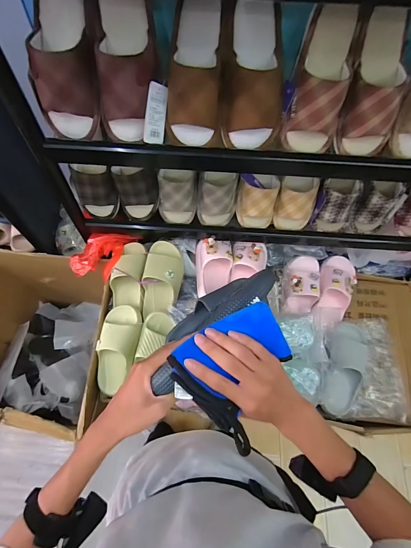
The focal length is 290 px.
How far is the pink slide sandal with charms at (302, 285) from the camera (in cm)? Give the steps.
Edge pixels: (301, 256), (301, 315)
True span ≈ 18.1 cm
Apparent span = 315 - 256 = 59 px
Distance = focal length * true span / apparent span = 290 * 18.1 / 59 = 89.0 cm
